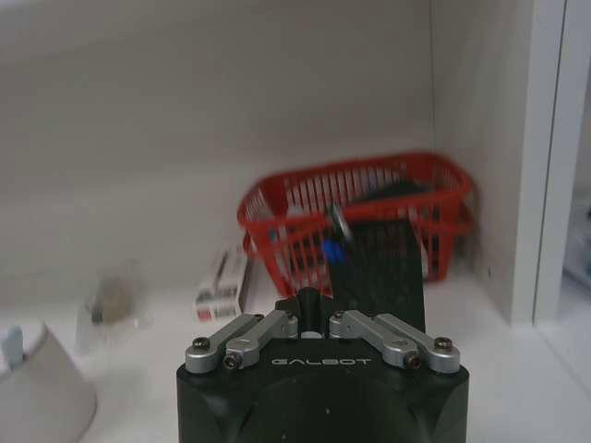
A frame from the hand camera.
[INFO] the spot at pixel x=556, y=211 distance to camera (centimetres): 29
[INFO] range to the spot at pixel x=102, y=214 (centimetres): 59
[INFO] farther one between the spot at pixel x=303, y=183 and the spot at pixel x=42, y=271: spot at pixel x=42, y=271
[INFO] the spot at pixel x=125, y=31 camera depth (centimetres): 46
[INFO] estimated depth of the spot at pixel x=328, y=149 (centimetres): 51
[INFO] depth at the spot at pixel x=106, y=77 (centimetres): 49
